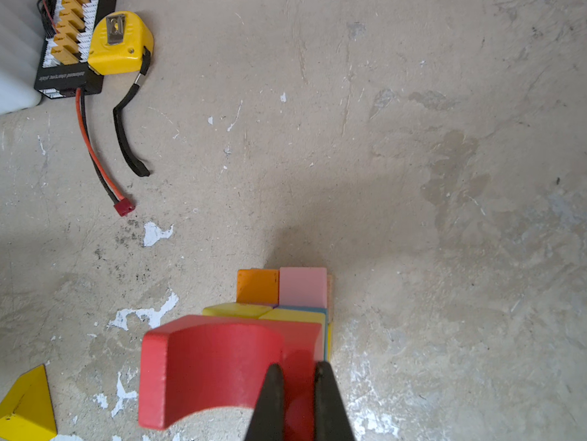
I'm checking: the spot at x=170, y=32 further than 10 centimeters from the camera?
Yes
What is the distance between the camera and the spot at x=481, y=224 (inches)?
Approx. 7.9 inches
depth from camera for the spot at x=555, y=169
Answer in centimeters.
Approx. 19.9 centimeters
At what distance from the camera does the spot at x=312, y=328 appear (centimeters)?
Approx. 10.4 centimeters
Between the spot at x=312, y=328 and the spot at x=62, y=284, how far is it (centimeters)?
Approx. 27.6 centimeters
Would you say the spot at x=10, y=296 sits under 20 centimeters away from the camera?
No
